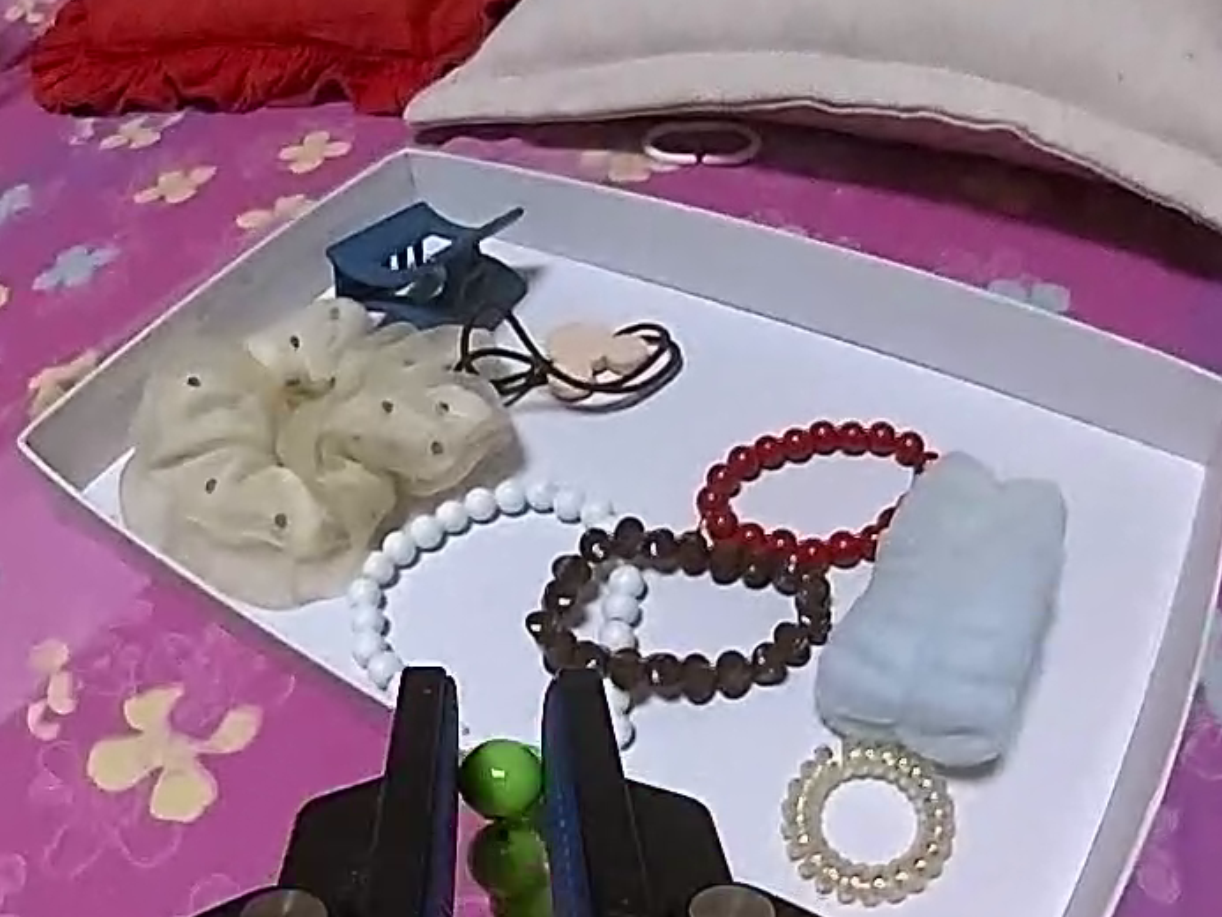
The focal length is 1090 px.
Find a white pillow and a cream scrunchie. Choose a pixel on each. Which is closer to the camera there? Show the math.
White pillow: pixel (905, 23), depth ≈ 38.8 cm
Cream scrunchie: pixel (316, 473), depth ≈ 30.7 cm
Comparison: 30.7 < 38.8
Closer: cream scrunchie
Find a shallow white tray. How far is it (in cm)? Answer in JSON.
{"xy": [1214, 517], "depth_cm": 25.2}
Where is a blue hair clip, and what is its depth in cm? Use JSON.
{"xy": [420, 263], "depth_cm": 39.6}
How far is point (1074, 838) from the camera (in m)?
0.216
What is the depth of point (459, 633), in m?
0.294
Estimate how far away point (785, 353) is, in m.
0.360
